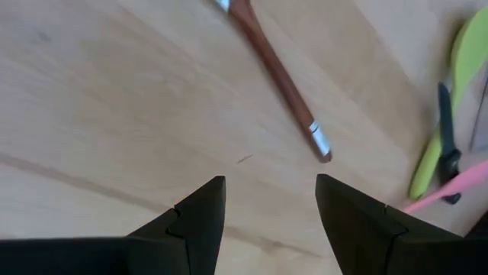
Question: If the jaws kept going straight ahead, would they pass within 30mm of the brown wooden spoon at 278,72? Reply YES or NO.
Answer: NO

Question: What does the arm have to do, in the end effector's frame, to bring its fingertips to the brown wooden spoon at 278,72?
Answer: 11mm to the right, 41mm up and 69mm forward

